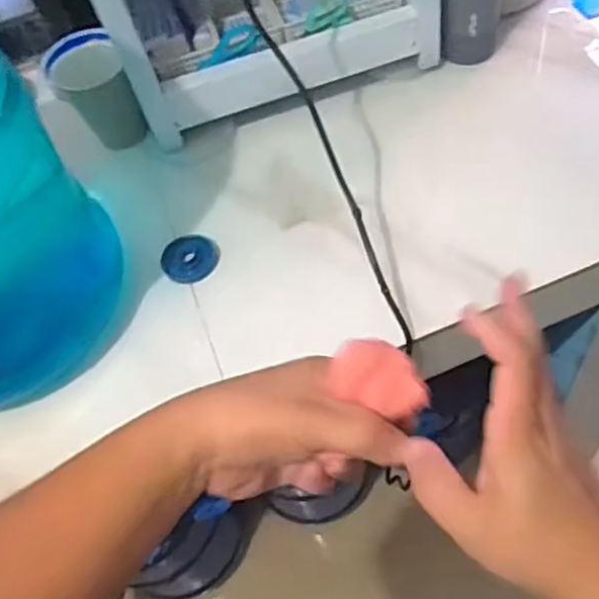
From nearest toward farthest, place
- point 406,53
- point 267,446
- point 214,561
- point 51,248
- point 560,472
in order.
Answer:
point 560,472
point 267,446
point 51,248
point 406,53
point 214,561

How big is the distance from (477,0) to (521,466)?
1.987 feet

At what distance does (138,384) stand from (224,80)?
1.141ft

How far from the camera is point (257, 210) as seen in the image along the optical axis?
70.4 centimetres

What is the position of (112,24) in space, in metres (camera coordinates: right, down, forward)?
(-0.178, -0.265, 0.640)

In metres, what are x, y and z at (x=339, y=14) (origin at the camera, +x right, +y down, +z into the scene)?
(0.047, -0.329, 0.738)

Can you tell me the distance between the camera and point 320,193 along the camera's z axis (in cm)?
70.1

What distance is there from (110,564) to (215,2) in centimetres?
66.3

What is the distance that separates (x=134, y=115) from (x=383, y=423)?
0.548 metres

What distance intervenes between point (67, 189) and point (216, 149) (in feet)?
0.748

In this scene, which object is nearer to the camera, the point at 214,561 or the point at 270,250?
the point at 270,250

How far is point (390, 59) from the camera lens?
2.530 feet

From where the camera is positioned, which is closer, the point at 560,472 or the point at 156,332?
the point at 560,472

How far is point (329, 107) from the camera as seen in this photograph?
0.788m

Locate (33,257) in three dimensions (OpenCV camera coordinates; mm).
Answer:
(-241, -39, 623)

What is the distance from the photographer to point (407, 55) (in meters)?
0.772

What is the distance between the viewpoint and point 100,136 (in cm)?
79.0

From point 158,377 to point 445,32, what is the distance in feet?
1.696

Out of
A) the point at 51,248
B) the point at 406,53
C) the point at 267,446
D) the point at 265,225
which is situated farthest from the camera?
the point at 406,53

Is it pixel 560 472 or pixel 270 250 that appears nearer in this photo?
pixel 560 472

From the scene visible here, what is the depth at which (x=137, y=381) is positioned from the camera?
64.8 cm

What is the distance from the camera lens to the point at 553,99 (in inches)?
34.21

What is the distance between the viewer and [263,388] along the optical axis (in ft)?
1.290
